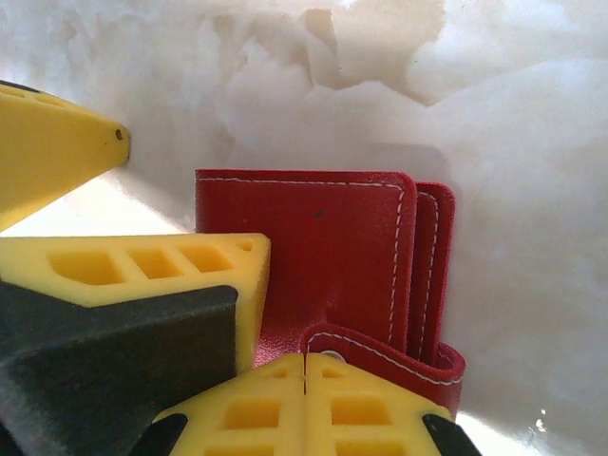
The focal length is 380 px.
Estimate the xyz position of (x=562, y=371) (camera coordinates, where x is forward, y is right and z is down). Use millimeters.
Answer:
(84, 59, 32)

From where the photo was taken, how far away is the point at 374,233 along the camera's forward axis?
90 mm

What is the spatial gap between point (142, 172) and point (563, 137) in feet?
0.473

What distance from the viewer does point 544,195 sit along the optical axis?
8.2 cm

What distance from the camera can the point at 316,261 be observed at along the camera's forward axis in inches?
3.86

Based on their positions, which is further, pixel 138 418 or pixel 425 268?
pixel 425 268

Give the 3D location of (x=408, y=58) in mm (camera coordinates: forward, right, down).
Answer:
(93, 26, -44)

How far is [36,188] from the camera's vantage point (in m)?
0.142

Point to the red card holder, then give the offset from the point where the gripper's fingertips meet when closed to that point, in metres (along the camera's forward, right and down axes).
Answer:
[323, 237], offset (0.003, 0.004, -0.034)

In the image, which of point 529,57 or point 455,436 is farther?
point 529,57

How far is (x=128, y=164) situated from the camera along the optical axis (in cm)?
15.9

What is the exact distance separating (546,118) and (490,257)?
1.30 inches

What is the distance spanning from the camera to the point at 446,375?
0.083 m

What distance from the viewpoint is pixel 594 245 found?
0.078 metres

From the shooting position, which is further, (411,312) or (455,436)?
(411,312)

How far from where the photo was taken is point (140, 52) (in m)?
0.146

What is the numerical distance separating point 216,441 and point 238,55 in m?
0.110

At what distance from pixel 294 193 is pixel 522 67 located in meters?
0.059
